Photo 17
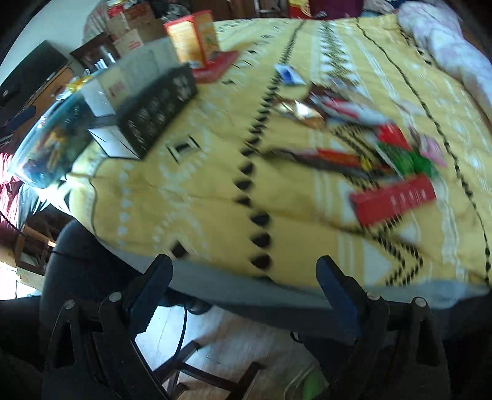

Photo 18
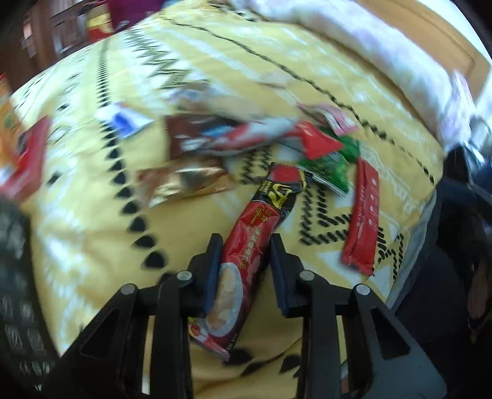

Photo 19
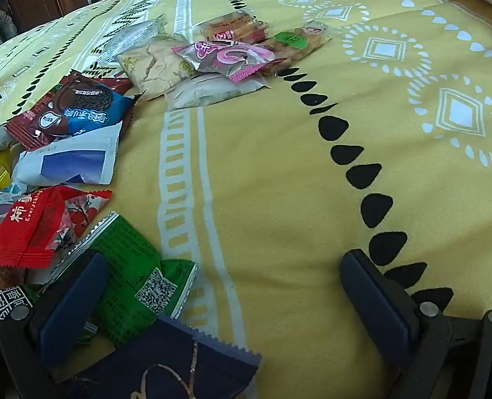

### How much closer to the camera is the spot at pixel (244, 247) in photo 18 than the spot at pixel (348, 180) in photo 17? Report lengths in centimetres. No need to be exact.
5 cm

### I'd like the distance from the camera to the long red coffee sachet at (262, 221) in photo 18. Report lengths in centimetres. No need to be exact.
Approx. 12 cm

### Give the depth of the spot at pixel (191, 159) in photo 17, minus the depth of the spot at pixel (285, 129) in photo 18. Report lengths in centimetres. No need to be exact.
3 cm

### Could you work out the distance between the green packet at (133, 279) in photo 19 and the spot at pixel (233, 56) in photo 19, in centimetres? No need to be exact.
Approx. 17 cm

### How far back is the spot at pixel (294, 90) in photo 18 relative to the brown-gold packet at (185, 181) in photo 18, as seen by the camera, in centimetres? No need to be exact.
Approx. 13 cm

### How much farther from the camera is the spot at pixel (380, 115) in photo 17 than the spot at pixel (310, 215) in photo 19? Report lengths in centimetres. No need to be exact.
6 cm

